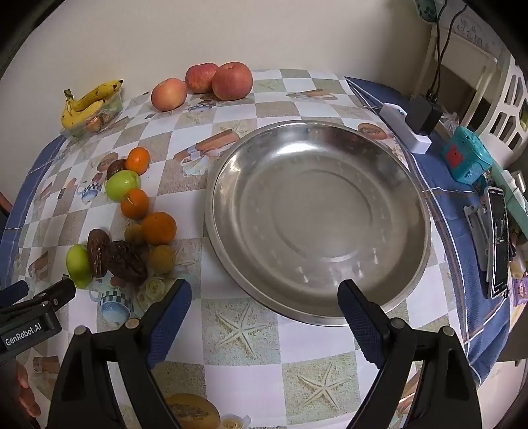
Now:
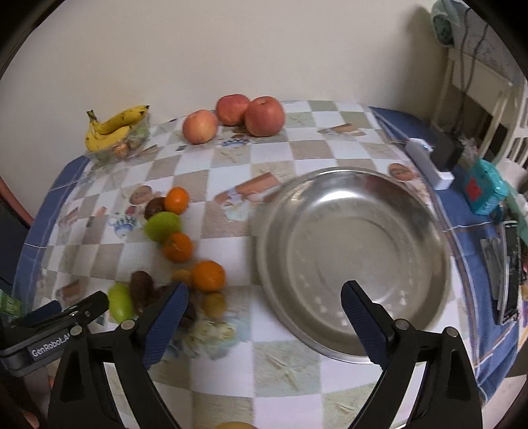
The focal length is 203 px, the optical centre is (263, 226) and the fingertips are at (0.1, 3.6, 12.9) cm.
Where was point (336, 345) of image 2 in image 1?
[297, 305]
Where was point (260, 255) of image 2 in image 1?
[209, 206]
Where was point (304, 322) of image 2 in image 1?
[257, 277]
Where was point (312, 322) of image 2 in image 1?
[267, 277]
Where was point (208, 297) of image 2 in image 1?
[157, 249]
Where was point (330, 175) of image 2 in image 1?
[290, 127]
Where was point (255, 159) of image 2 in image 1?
[218, 119]
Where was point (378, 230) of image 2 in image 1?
[345, 184]
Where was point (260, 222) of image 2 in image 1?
[216, 175]
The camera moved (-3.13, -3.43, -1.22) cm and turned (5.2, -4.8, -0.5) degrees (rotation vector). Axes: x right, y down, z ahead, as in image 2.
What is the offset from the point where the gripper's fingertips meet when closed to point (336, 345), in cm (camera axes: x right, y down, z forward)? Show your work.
Match in image 1: (297, 305)
Lens distortion: too large to triangulate
Depth by eye ≈ 15.1 cm
Right of the camera ≈ 6.5 cm
Down from the camera ≈ 10.7 cm
Offset = (right, down, depth) − fingertips = (6.5, 10.7, 15.1) − (0.1, 3.6, 12.9) = (6.4, 7.1, 2.2) cm
Would the fingertips close on that exact spot? no
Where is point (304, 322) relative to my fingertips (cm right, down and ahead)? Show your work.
Match in image 1: (257, 277)
Lens distortion: too large to triangulate
Depth by eye ≈ 17.1 cm
Right of the camera ≈ 3.8 cm
Down from the camera ≈ 8.9 cm
Offset = (right, down, depth) − fingertips = (3.8, 8.9, 17.1) − (0.1, 3.6, 12.9) = (3.7, 5.3, 4.2) cm
Would the fingertips close on that exact spot? no
